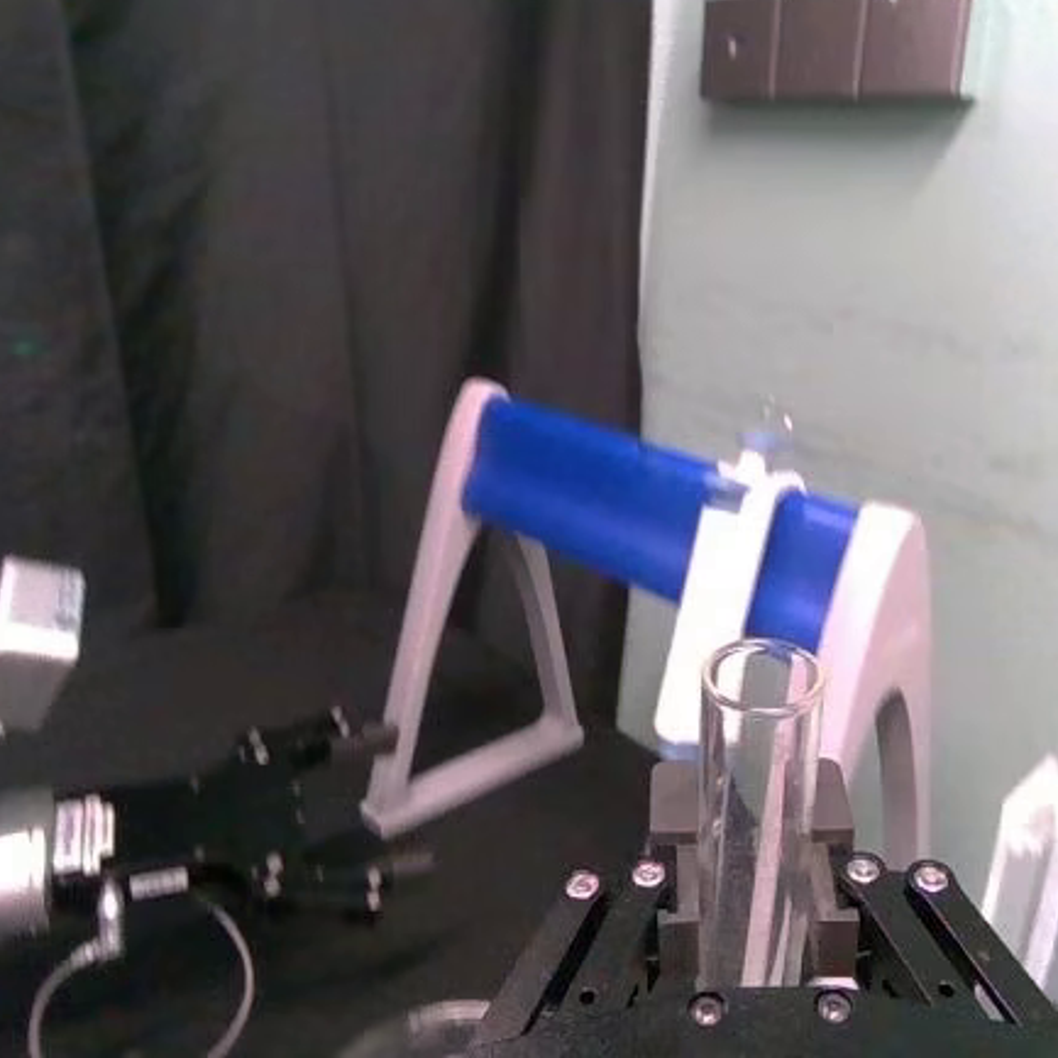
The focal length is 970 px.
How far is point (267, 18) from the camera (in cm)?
74.5
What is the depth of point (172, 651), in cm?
79.9
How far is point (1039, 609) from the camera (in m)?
0.793
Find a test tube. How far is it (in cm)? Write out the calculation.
Pixel: (761, 680)
Opposite edges: (702, 813), (810, 814)
Apparent size = sqrt((810 - 702)^2 + (814 - 813)^2) = 108 px
True size: about 1.5 cm
Distance = focal length * true size / apparent size = 970 * 1.5 / 108 = 13.5 cm
